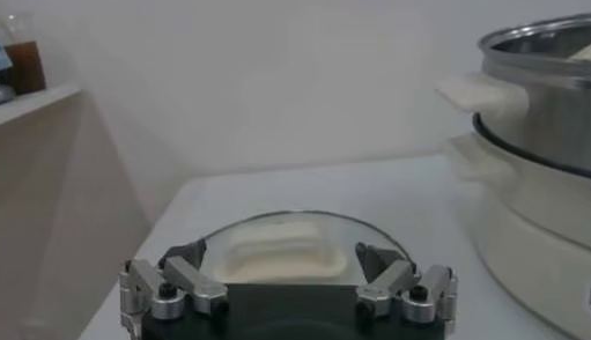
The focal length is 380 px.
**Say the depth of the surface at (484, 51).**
31.9 centimetres

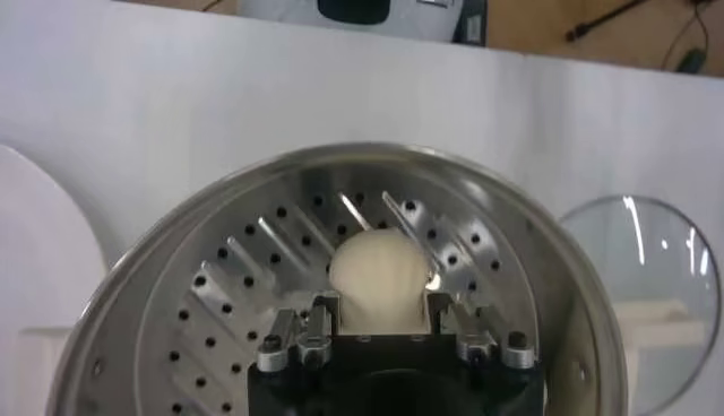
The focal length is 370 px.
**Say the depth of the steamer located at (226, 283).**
24.0 centimetres

